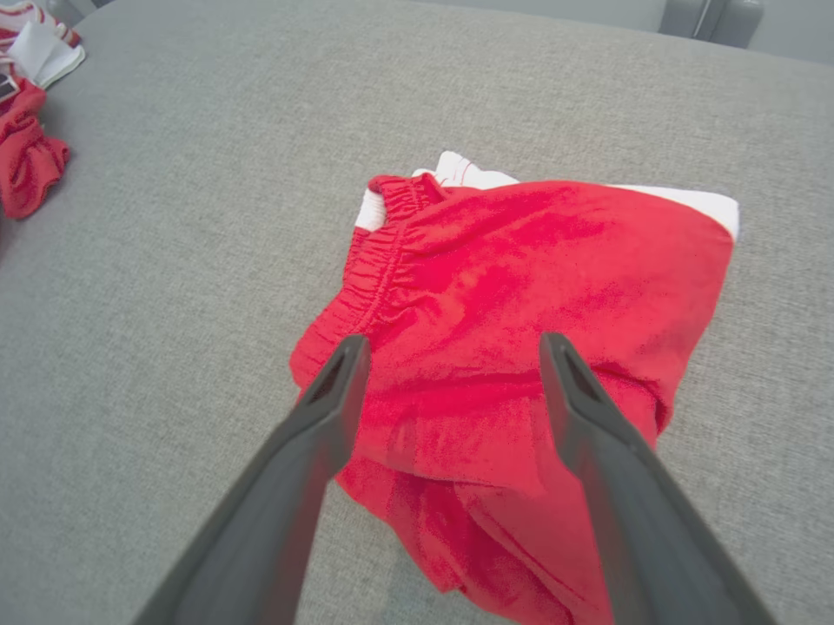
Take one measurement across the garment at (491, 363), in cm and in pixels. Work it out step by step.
Physical size ≈ 16.0 cm
Endpoints: (423, 571), (552, 182)
Apparent size = √((552 − 423)² + (571 − 182)²) = 410 px
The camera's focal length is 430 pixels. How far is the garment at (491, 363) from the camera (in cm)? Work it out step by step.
Distance = focal length × physical size ÷ apparent size = 430 × 16.0 ÷ 410 = 16.8 cm
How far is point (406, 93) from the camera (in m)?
0.280
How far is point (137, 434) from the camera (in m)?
0.223
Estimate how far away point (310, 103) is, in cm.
28.6
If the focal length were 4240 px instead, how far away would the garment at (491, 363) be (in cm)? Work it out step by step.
Distance = focal length × physical size ÷ apparent size = 4240 × 16.0 ÷ 410 = 165.5 cm
